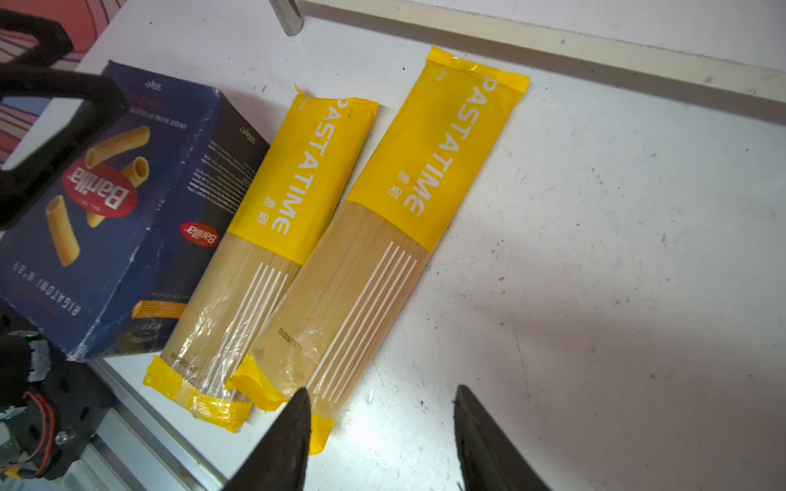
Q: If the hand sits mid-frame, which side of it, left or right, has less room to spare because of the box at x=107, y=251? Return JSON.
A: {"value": "left"}
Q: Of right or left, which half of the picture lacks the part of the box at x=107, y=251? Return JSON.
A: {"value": "right"}
